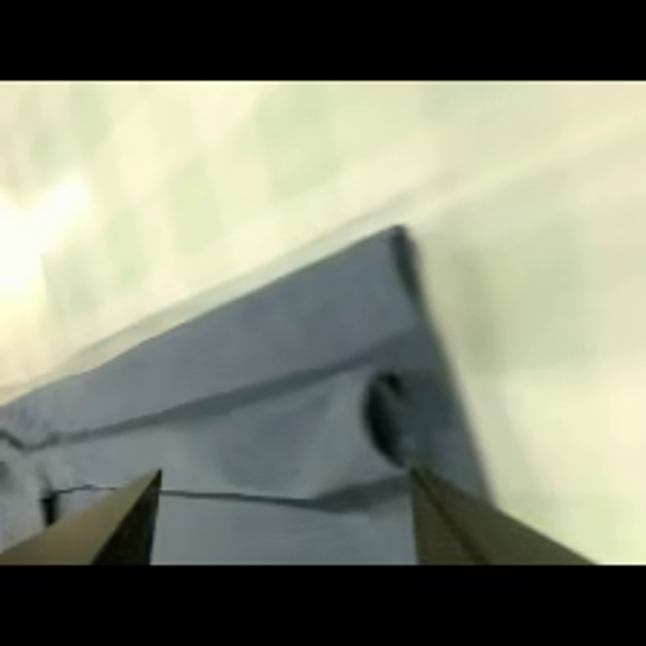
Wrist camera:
The camera sees point [258, 474] at a depth of 31.7 centimetres.
By my estimate, point [604, 428] is 18.3 centimetres from the camera.
Comparing point [379, 220] and point [160, 102], the smaller distance from the camera belongs to point [379, 220].
The distance from the camera to point [220, 431] comes out to 33.4 centimetres.
In this image, the depth of point [575, 422] is roughly 19.0 centimetres.
In camera coordinates, point [177, 413] has a depth of 36.0 centimetres.
